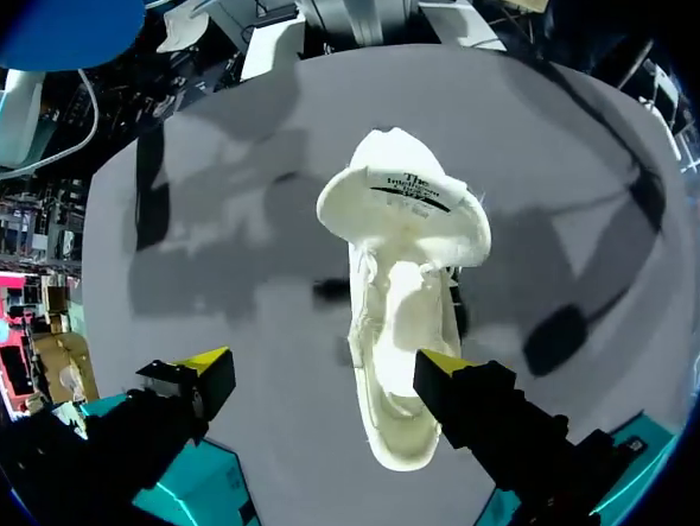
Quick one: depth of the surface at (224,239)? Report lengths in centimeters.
The surface at (224,239) sits about 29.7 cm away.
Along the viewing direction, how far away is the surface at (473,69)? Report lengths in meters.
0.239 m.
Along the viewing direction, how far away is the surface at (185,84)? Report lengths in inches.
Maybe 54.5 in.
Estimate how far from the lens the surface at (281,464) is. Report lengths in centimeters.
About 26.7 cm.
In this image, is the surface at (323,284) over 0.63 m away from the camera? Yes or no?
no
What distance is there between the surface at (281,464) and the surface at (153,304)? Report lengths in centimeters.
Around 33.1 cm.
